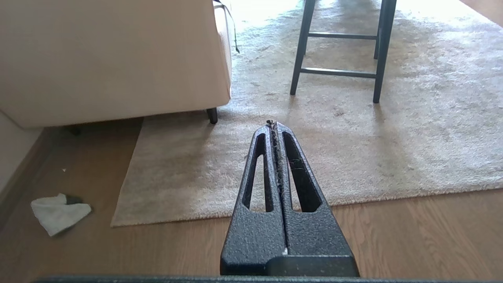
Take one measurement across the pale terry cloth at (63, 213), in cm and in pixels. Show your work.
Physical size ≈ 12.0 cm
Edge pixels: (55, 196), (70, 226)
Size in the image = √((70 - 55)² + (226 - 196)²) = 34 px
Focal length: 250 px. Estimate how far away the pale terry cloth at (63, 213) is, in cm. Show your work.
Distance = focal length · physical size / size in the image = 250 · 12.0 / 34 = 88.2 cm
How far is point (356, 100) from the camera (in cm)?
113.2
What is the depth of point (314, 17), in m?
1.67
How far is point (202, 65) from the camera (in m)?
0.84
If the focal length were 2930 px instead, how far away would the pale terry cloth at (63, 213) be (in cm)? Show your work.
Distance = focal length · physical size / size in the image = 2930 · 12.0 / 34 = 1034.1 cm
